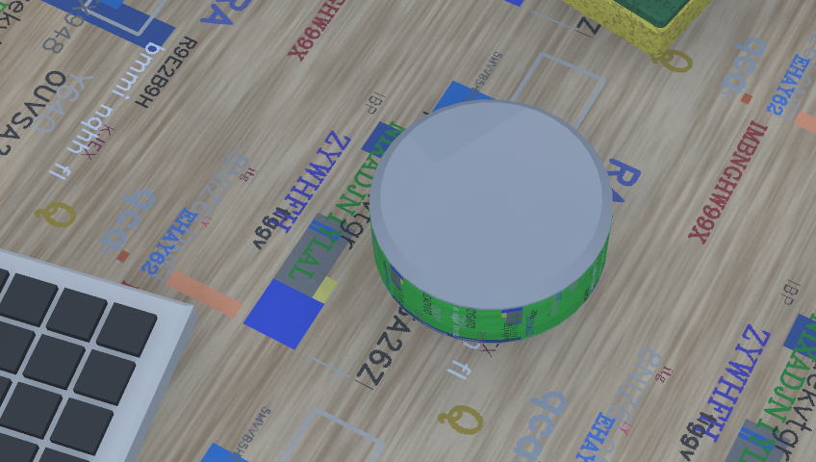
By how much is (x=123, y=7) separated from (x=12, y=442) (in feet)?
0.640

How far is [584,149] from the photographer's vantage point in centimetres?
58.6

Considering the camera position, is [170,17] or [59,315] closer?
[59,315]

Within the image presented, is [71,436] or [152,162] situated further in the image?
[152,162]

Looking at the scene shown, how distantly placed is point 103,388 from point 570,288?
16.2 cm

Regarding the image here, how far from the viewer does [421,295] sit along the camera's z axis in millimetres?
568

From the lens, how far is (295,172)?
2.052 feet

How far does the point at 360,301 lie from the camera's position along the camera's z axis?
598 mm

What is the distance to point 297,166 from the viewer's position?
627mm

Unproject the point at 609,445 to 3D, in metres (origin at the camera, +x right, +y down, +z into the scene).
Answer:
(0.069, 0.073, 0.568)

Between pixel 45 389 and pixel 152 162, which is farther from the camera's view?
pixel 152 162

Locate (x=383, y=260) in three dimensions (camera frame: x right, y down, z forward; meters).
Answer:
(-0.009, 0.010, 0.578)

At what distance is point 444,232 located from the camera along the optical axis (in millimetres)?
571

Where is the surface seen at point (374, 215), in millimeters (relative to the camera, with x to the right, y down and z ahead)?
(-12, -6, 578)

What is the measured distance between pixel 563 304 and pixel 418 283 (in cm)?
5.1

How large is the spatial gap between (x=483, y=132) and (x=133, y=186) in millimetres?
136

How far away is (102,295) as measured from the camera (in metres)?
0.586

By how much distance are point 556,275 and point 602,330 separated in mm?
39

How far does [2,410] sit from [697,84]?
28.5 cm

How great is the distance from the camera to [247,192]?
622mm

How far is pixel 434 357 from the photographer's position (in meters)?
0.586
